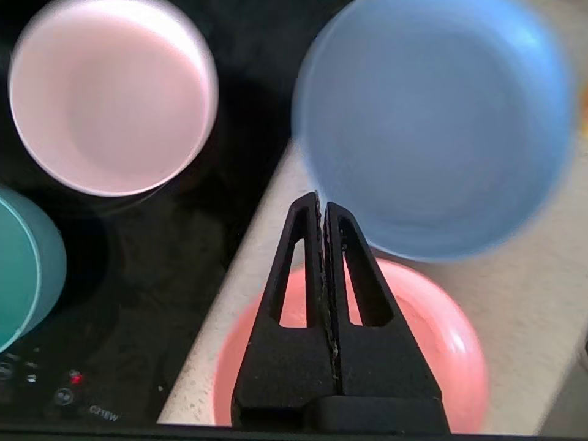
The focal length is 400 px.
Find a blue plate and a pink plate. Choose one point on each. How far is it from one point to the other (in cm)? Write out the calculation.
Blue plate: at (430, 122), depth ~ 31.3 cm
Pink plate: at (450, 356), depth ~ 31.5 cm
Difference across the image ~ 18.6 cm
Depth difference = 31.5 - 31.3 = 0.2 cm
Straight-line distance = sqrt(difference across the image**2 + depth difference**2) = sqrt(18.6**2 + 0.2**2) = 18.6 cm
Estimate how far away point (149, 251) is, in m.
0.295
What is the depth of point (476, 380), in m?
0.306
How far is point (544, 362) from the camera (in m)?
0.328
